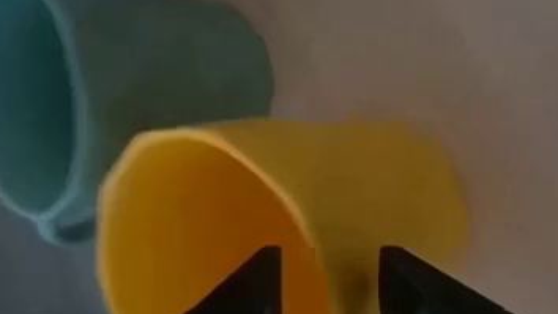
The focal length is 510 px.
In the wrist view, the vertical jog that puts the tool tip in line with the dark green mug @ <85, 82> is 0.032 metres up.
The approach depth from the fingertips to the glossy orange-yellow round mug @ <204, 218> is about 0.053 metres.
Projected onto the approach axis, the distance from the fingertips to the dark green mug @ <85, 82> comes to 0.051 metres.
